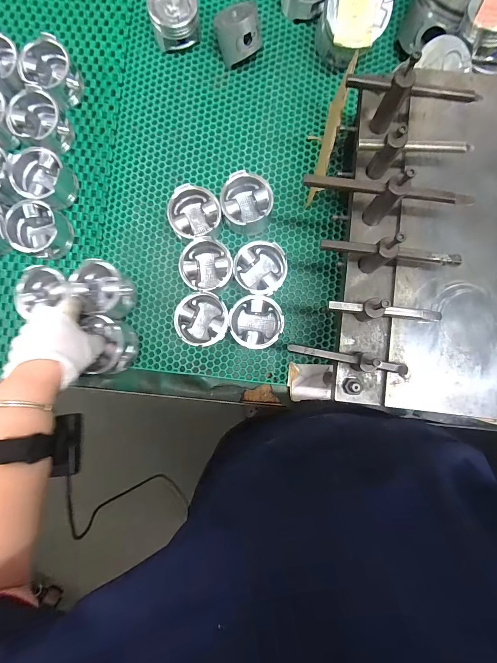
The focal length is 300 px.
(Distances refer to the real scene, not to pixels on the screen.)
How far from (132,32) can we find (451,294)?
2.173 feet

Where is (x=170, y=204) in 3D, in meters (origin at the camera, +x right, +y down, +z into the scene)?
(-0.116, -0.189, 0.450)

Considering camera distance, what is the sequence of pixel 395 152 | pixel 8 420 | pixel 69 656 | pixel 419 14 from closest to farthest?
pixel 69 656
pixel 8 420
pixel 395 152
pixel 419 14

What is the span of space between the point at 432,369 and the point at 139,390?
1.359 ft

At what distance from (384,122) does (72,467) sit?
561 millimetres

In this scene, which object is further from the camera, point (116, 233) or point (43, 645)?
point (116, 233)

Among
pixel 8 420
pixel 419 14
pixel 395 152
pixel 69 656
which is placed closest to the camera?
pixel 69 656

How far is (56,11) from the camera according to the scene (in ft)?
1.723

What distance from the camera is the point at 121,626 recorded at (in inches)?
6.11

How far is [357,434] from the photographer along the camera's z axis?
0.914 ft

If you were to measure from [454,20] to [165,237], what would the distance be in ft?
1.755

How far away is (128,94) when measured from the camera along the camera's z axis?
511mm

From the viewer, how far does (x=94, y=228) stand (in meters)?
0.495

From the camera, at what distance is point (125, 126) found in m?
0.507

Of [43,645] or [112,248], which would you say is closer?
[43,645]

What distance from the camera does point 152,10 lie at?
0.468 meters

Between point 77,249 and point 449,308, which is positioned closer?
point 449,308

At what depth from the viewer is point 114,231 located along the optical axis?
49.6cm

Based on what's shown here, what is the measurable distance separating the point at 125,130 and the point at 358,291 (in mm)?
466

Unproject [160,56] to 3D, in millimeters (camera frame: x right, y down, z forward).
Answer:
(-149, -469, 515)

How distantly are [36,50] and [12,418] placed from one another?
0.566 m

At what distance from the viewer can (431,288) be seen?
36.3cm

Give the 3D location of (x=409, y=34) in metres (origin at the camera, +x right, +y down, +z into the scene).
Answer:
(0.258, -0.476, 0.484)
